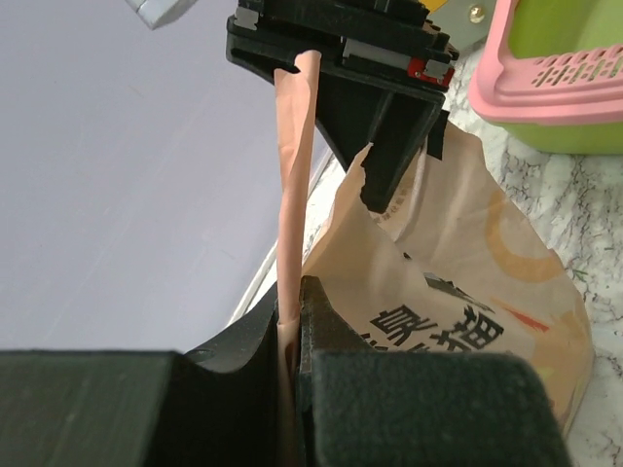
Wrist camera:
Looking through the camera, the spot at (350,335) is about 3 inches away.
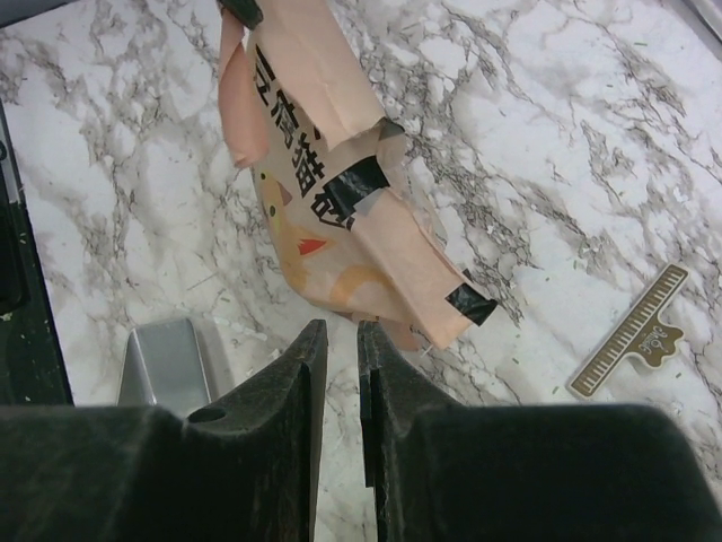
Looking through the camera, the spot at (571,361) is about 15 inches away.
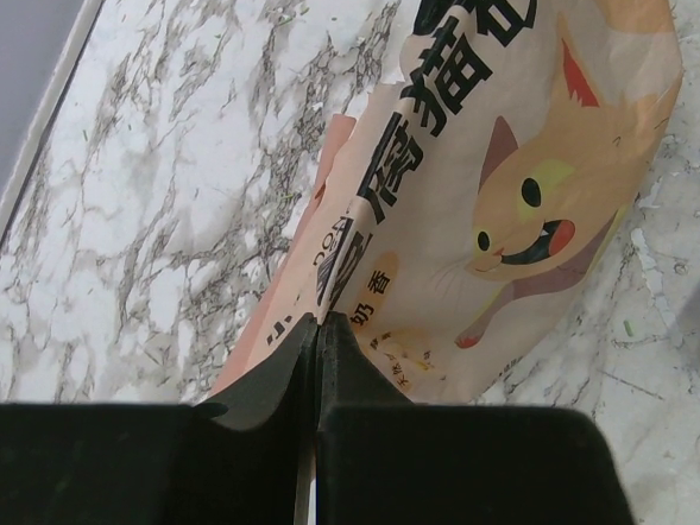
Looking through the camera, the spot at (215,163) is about 15 inches away.
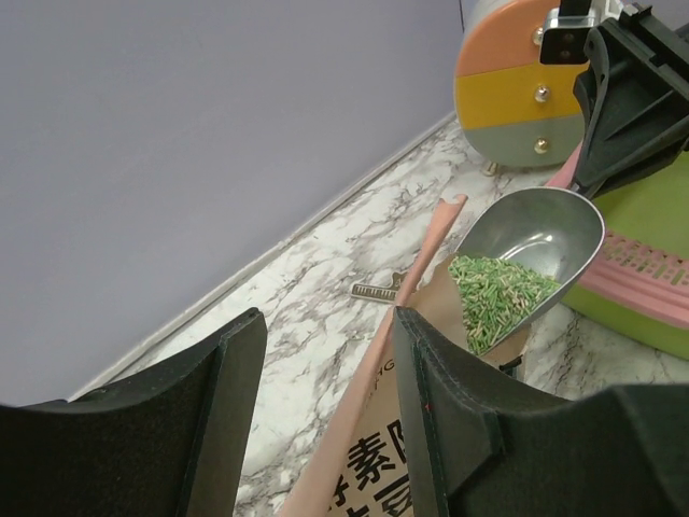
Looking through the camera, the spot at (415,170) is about 31 inches away.
